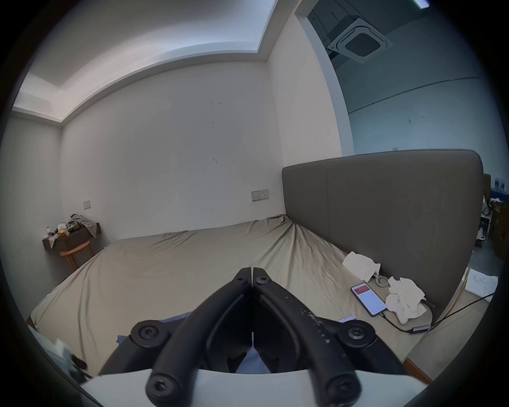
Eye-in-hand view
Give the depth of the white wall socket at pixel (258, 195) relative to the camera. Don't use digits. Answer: One hundred forty-nine centimetres
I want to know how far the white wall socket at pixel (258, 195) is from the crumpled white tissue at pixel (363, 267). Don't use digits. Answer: One hundred fourteen centimetres
